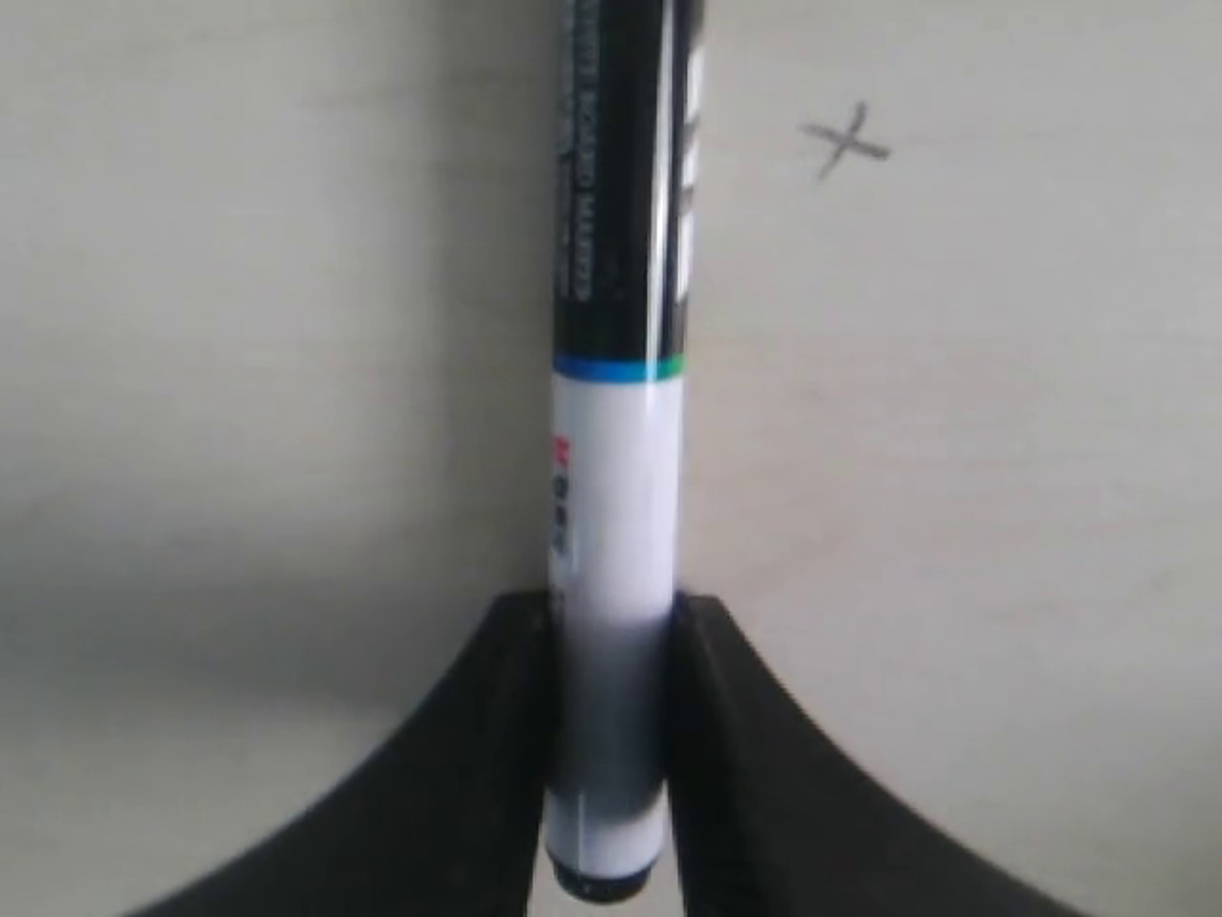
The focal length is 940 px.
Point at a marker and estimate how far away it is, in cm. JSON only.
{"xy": [631, 52], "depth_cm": 8.7}
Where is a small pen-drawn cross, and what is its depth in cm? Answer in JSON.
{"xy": [846, 142], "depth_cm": 10.4}
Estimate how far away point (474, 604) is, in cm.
12.2
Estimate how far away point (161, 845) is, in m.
0.133
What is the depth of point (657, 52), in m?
0.087
